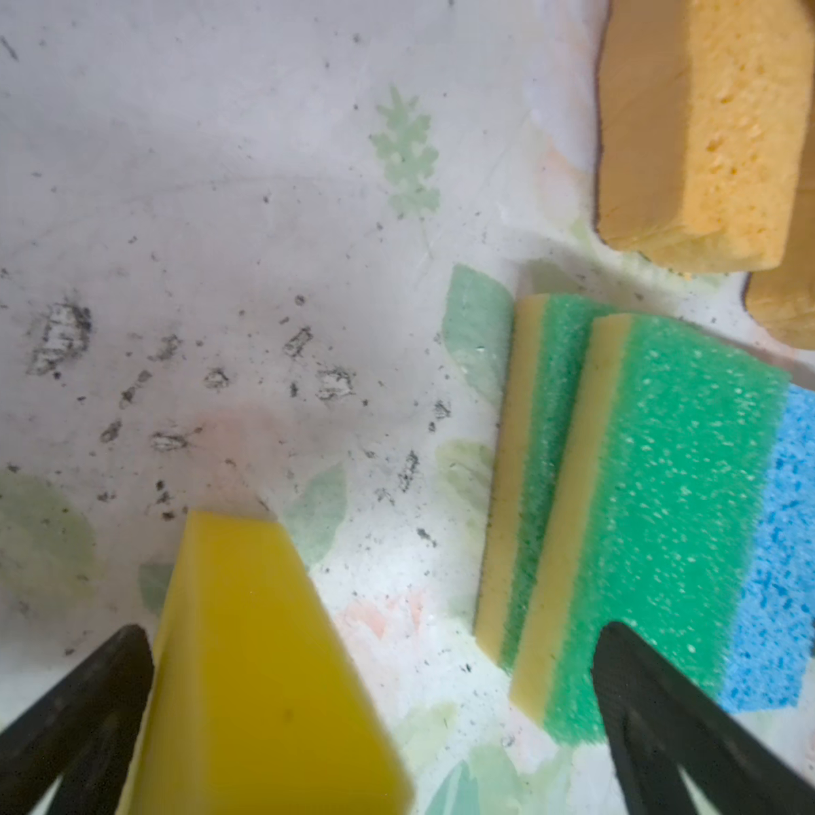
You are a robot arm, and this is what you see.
- Scanning the gripper left-to-right across the camera view, does it line up with the plain yellow foam sponge at (706, 66) after or before crossing where it is now?
A) before
B) after
- B
- If a robot misplaced the plain yellow foam sponge at (706, 66) onto the green-topped sponge at (552, 318)'s location, which direction in the image fixes it, left or right?
A) left
B) right
- B
